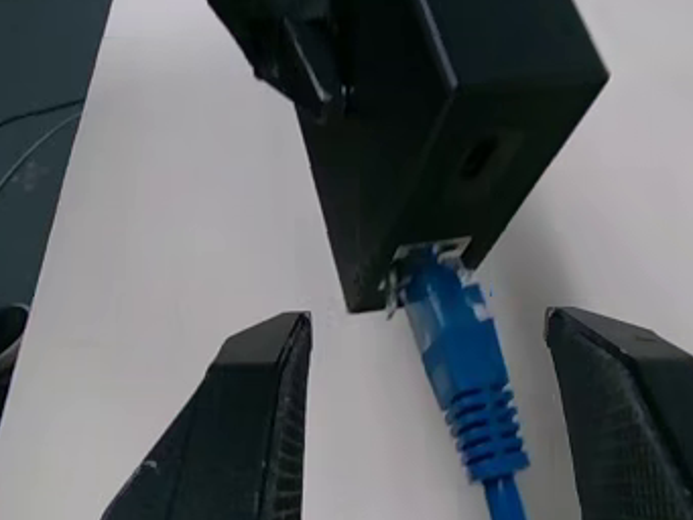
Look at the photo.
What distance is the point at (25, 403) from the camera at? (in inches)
Around 10.1 inches
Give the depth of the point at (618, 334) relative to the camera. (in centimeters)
Around 8.8 centimeters
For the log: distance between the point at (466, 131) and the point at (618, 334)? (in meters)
Around 0.029 meters
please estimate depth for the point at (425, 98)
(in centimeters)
Around 9.4 centimeters
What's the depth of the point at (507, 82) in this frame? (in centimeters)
Around 9.0 centimeters
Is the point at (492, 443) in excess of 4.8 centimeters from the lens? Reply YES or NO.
YES
